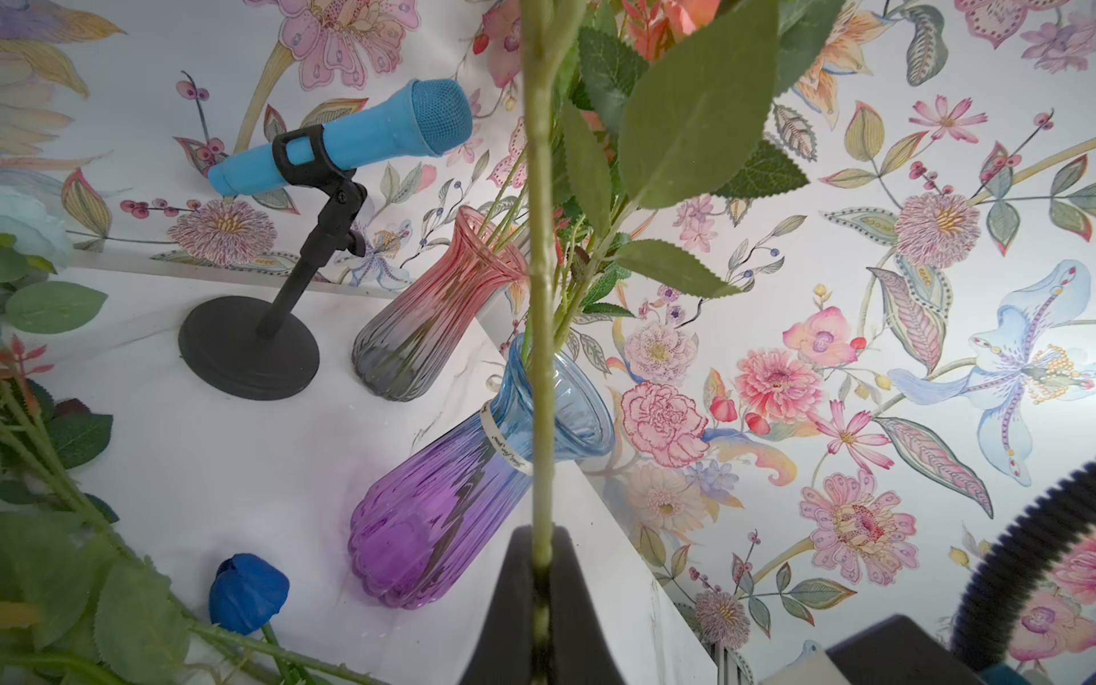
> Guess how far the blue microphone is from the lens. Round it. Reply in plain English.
Maybe 27 cm.
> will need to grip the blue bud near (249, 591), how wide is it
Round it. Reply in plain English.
Just about 4 cm.
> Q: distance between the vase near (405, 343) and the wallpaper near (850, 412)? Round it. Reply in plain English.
64 cm or so.
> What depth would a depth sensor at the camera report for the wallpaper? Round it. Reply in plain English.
Looks like 58 cm.
